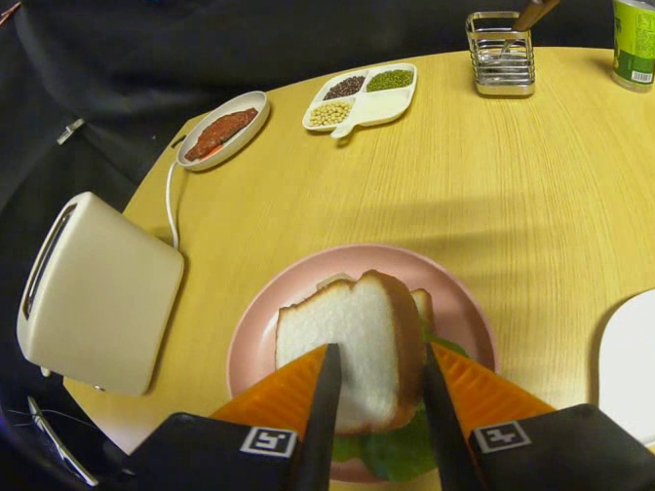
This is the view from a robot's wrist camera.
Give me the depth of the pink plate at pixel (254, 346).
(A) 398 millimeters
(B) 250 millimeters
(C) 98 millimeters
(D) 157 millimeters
B
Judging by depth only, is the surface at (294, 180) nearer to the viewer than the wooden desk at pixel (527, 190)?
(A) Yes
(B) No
B
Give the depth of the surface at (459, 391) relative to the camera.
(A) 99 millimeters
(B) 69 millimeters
A
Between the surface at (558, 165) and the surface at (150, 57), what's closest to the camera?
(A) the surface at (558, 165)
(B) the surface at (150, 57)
A
